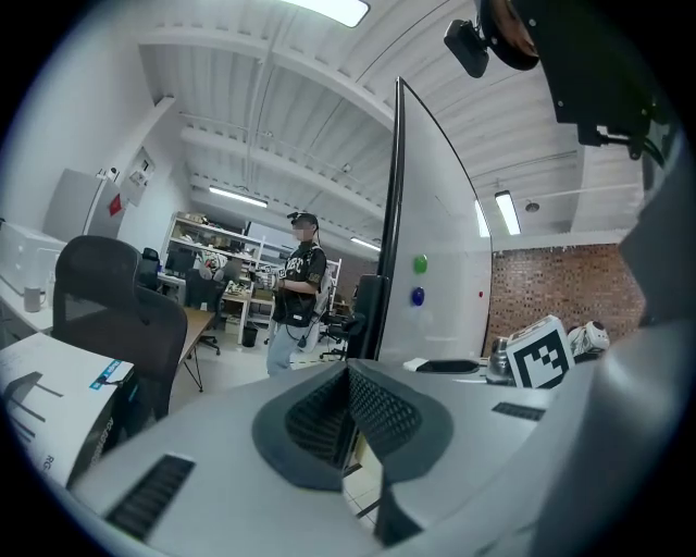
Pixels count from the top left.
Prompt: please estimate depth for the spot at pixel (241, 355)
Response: 196.0 cm

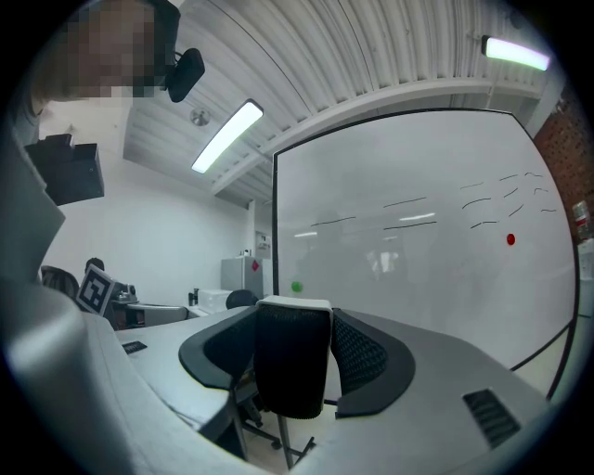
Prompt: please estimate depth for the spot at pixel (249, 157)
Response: 191.1 cm

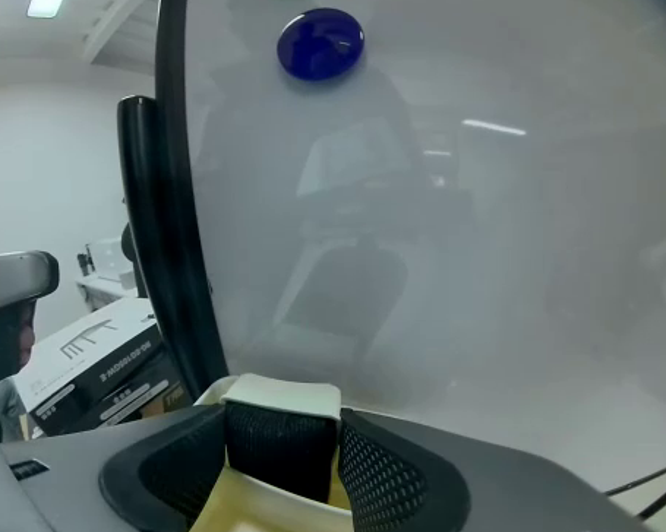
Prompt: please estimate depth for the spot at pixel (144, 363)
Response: 37.5 cm

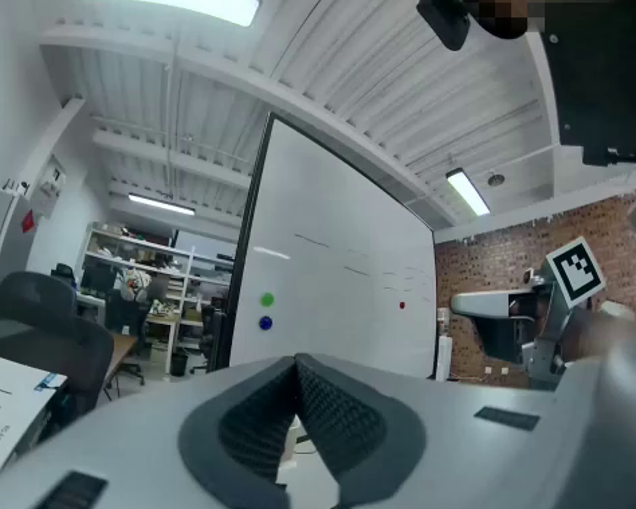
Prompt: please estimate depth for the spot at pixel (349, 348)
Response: 59.1 cm

